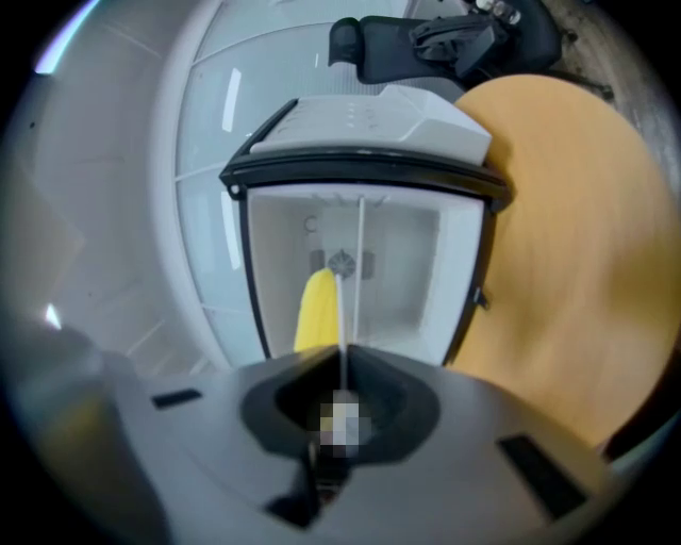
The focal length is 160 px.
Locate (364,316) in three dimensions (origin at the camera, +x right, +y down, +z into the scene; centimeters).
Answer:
(7.3, 15.4, 51.6)

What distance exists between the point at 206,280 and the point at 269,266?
1.233 m

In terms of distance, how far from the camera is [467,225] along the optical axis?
0.834ft

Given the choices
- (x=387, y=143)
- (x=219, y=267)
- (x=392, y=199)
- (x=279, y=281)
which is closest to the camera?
(x=387, y=143)

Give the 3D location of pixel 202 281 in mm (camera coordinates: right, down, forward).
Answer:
(-1172, 98, 1098)

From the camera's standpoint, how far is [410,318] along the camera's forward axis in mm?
490

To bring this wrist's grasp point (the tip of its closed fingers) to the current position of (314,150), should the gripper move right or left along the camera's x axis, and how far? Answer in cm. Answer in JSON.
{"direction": "left", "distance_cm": 3.0}

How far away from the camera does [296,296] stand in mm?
444

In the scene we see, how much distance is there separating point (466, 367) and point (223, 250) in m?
1.371

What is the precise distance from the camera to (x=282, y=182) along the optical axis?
0.734 feet

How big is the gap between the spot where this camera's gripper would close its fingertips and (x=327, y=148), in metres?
0.227

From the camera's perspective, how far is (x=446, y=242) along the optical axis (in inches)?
12.97

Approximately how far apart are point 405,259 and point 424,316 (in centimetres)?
17.5

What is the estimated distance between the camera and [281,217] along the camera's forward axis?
0.338 meters

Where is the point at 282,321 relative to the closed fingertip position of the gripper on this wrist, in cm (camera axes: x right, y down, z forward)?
(-14.2, 7.7, 26.9)

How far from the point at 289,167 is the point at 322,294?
17.6cm

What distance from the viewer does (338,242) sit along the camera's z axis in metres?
0.456

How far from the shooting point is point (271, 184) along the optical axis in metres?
0.227

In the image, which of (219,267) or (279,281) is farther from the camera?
(219,267)

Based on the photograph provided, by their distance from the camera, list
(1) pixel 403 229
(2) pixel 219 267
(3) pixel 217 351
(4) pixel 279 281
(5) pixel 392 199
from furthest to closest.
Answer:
(3) pixel 217 351, (2) pixel 219 267, (1) pixel 403 229, (4) pixel 279 281, (5) pixel 392 199

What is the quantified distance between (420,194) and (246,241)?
0.305m

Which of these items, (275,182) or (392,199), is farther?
(392,199)

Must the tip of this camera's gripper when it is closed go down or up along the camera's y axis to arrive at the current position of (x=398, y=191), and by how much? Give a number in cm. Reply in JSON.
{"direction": "up", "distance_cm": 17.4}

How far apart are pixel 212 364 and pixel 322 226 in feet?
7.486

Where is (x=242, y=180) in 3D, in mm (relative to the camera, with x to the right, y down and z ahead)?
(-153, -137, 203)

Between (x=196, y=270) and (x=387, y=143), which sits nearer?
(x=387, y=143)

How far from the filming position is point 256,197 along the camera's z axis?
0.245 m
